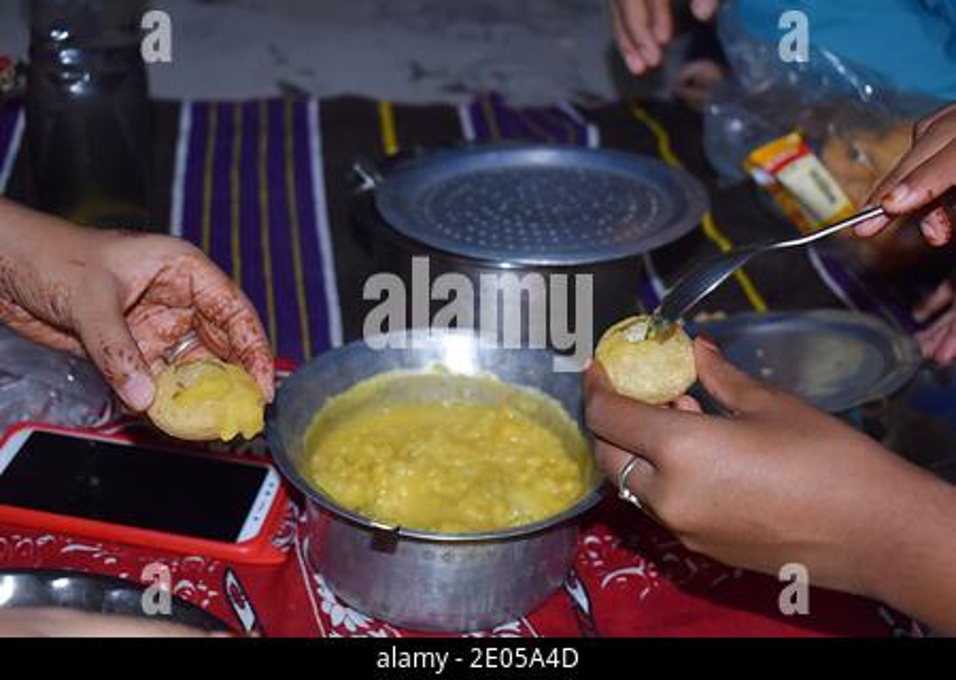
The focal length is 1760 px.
In terms of depth, which comes first from the camera: the metal strainer plate seen at (542, 202) or the metal spoon? the metal spoon
Is the serving bowl of filling seen at (436, 474) more than 20 inches from where the picture was taken? Answer yes or no. yes
Could you estimate how far the stainless steel pot seen at (406, 553) is from the camera? 35.2 inches
Could you estimate how far the point at (462, 353) is from the camera? 40.7 inches
Would you say the point at (557, 224) is behind the point at (258, 494), depth-wise, from the camera's view? Answer yes or no. yes
Give the depth of the point at (455, 557) relative to the camera. 35.2 inches
